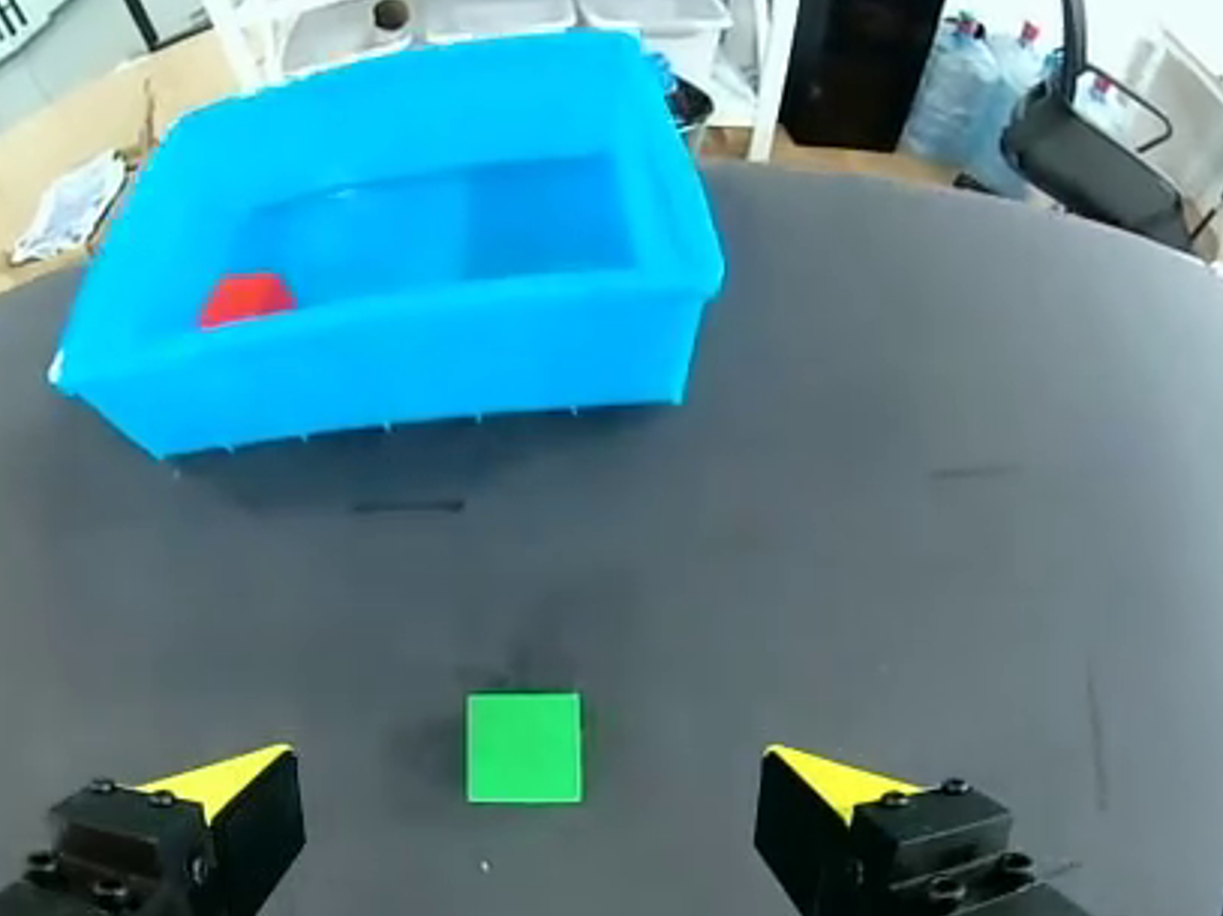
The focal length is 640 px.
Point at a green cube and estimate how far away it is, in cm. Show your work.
Position in the image: (527, 746)
Endpoints: (464, 749), (584, 749)
Apparent span = 584 - 464 = 120 px
Actual span ≈ 3.1 cm
Depth = focal length × actual span / apparent span = 640 × 3.1 / 120 = 16.5 cm
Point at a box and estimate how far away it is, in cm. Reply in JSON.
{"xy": [398, 334], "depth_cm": 17.5}
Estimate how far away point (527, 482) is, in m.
0.216
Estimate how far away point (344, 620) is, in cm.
20.2
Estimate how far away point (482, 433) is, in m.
0.224
